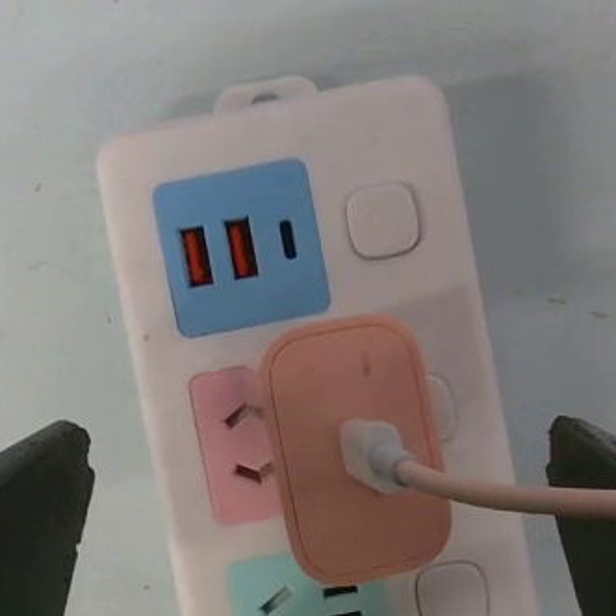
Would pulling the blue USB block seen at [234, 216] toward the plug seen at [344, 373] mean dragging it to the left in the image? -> No.
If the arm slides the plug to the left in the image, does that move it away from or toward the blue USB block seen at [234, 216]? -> Toward.
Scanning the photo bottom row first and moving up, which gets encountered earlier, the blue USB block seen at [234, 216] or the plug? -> The plug.
